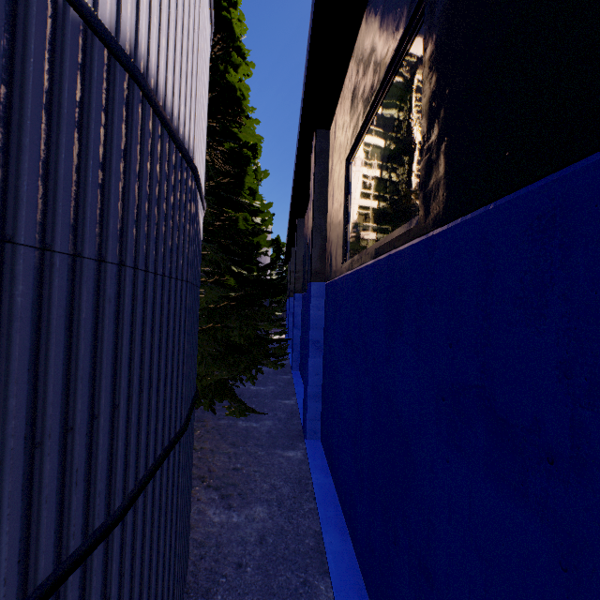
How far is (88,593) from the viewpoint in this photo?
1.84 m

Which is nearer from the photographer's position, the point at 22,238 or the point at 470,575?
the point at 22,238

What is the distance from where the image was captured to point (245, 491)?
6.88m

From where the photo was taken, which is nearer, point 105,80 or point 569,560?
point 569,560

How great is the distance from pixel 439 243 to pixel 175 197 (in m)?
2.61

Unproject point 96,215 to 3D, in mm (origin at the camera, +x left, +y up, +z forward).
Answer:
(1224, 509, 1801)

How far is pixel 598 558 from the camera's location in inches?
52.8

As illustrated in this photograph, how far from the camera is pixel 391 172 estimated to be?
445 centimetres

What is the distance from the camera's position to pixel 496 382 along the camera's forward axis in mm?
2002

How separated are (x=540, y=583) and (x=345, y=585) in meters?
4.15

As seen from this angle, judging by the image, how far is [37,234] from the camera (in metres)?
1.44

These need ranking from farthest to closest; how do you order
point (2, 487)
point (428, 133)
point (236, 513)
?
1. point (236, 513)
2. point (428, 133)
3. point (2, 487)

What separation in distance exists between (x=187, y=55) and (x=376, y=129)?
130 inches

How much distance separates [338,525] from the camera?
5.85m

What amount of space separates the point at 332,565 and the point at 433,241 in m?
5.40

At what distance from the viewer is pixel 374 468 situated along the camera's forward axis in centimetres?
435

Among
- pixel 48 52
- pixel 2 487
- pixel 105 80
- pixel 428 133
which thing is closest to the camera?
pixel 2 487

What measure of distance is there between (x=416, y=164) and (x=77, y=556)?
4.51 metres

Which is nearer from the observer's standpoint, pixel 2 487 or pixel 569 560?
pixel 2 487

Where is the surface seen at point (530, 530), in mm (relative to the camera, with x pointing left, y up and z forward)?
(-1304, -1304, 1700)

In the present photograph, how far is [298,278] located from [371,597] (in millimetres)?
16433

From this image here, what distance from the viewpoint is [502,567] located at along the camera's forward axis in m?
1.90

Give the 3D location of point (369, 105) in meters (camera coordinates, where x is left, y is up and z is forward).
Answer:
(-1.22, 3.41, 5.26)
